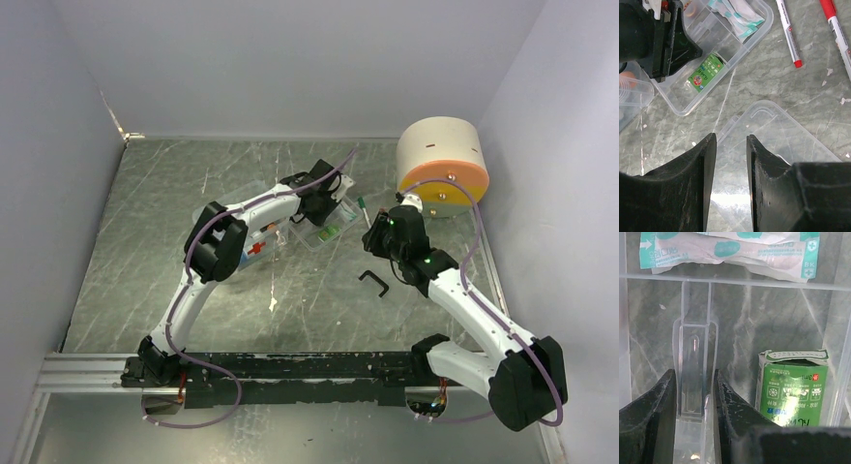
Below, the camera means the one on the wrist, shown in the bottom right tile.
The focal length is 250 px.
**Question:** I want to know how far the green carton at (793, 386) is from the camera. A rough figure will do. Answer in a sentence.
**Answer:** That's 13 centimetres.

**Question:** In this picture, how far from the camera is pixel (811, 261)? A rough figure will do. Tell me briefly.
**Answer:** 13 centimetres, roughly.

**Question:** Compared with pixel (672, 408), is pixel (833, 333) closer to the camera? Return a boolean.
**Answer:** False

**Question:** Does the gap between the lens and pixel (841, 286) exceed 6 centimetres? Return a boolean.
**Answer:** True

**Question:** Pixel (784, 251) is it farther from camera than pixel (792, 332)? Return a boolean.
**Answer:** False

